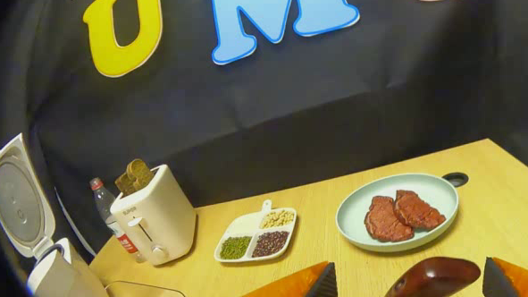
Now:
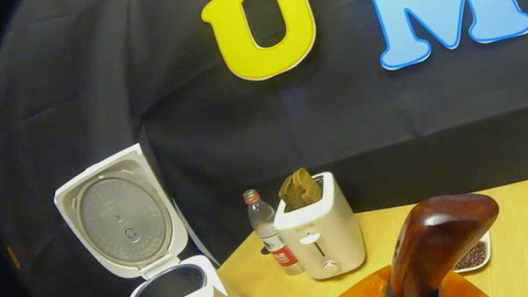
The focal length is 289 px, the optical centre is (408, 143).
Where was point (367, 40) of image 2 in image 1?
[206, 37]
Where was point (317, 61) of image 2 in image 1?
[163, 58]
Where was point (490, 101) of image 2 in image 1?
[307, 93]
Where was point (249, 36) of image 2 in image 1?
[113, 35]
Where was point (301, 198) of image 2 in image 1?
[132, 185]
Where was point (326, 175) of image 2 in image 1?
[162, 167]
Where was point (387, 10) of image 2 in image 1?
[222, 8]
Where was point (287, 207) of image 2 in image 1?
[122, 195]
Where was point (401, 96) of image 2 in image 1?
[230, 89]
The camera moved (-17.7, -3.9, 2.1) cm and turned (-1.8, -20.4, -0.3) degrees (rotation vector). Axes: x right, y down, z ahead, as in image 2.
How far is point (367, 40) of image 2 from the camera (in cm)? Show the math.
Same point in image 1: (206, 37)
Lens distortion: too large to triangulate
Depth ≈ 60.0 cm
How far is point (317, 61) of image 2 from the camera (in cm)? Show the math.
Same point in image 1: (163, 58)
Lens distortion: too large to triangulate
Depth ≈ 62.8 cm
